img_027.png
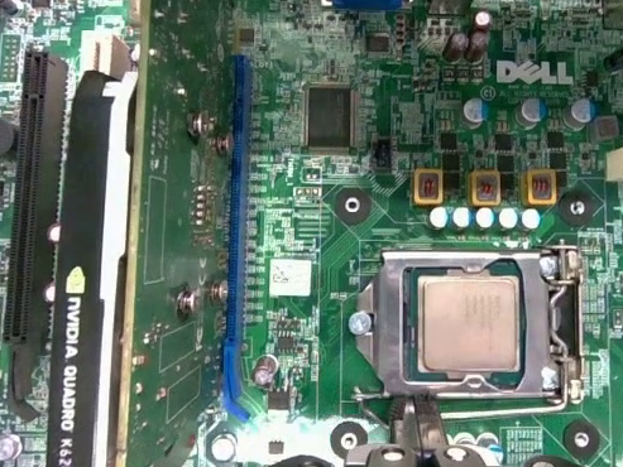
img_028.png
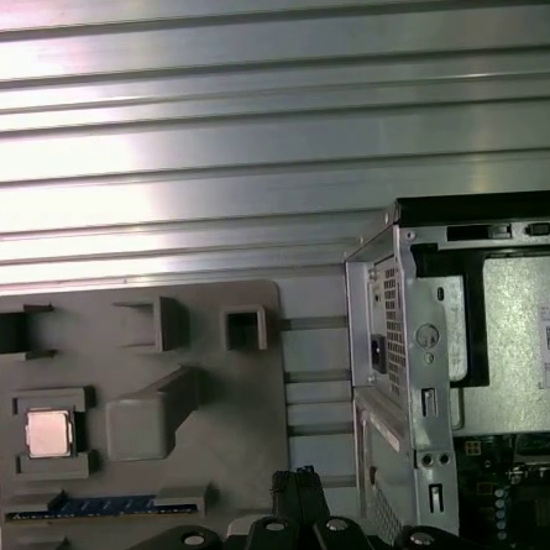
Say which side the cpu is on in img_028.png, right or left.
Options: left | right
left

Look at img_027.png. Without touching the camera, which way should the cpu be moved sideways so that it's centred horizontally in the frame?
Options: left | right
left

